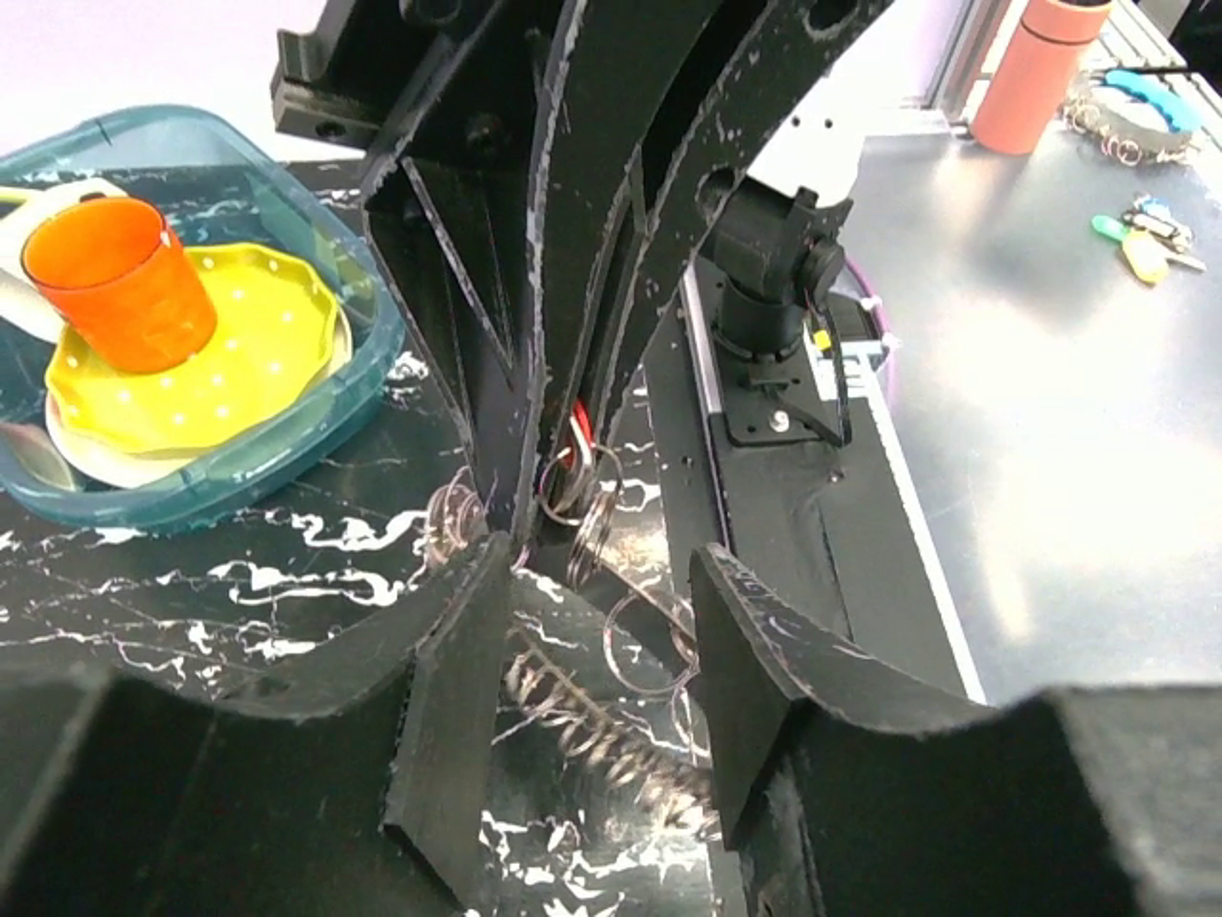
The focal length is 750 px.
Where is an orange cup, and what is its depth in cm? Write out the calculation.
Location: (107, 262)
Edge pixels: (68, 322), (181, 246)
Apparent size = sqrt((181 - 68)^2 + (322 - 246)^2) = 136 px
Real size ≈ 8.4 cm
Depth = focal length * real size / apparent size = 750 * 8.4 / 136 = 46.3 cm
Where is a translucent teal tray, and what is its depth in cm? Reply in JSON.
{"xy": [176, 157], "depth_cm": 62.0}
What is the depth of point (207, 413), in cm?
50.4
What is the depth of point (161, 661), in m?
0.43
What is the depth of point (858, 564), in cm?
47.2
